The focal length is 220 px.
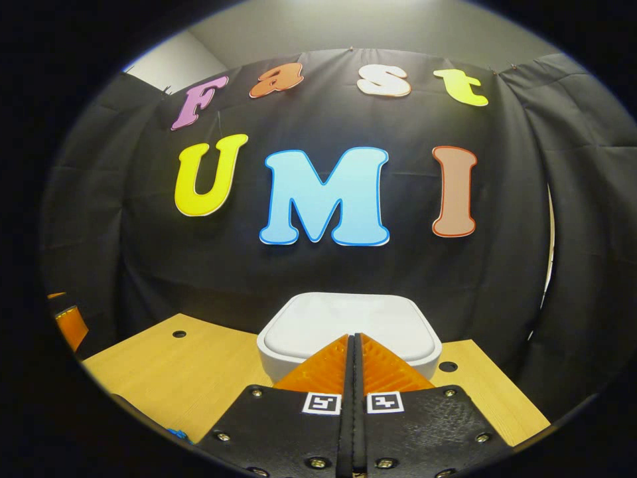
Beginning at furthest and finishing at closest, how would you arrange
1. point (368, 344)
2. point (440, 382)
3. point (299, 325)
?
point (440, 382), point (299, 325), point (368, 344)

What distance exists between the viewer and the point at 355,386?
74 mm

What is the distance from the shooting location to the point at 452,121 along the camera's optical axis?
0.46 m

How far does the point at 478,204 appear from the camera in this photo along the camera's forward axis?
18.96 inches

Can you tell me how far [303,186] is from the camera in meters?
0.54

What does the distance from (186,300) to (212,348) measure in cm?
27.4

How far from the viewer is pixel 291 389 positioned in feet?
0.25

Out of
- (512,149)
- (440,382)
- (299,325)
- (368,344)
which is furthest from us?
(512,149)

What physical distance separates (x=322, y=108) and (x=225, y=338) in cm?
89.0

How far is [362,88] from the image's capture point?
514 mm

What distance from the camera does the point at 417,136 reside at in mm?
485

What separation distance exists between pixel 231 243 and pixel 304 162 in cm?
33.9

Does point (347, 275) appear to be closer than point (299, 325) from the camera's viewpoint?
No

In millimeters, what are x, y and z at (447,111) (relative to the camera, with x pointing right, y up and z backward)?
(383, 474, -461)

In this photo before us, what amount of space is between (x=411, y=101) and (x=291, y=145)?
410mm

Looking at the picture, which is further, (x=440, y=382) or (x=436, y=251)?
(x=436, y=251)

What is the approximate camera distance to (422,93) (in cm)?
47.5

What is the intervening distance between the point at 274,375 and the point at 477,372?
0.56 m

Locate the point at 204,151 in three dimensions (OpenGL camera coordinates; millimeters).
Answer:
(-410, 343, -599)

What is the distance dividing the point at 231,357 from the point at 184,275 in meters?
0.38

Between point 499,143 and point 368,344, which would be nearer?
point 368,344

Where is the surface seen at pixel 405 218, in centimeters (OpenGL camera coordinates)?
(22.4, 6.3, -50.9)

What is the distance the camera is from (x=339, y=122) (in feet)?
1.73
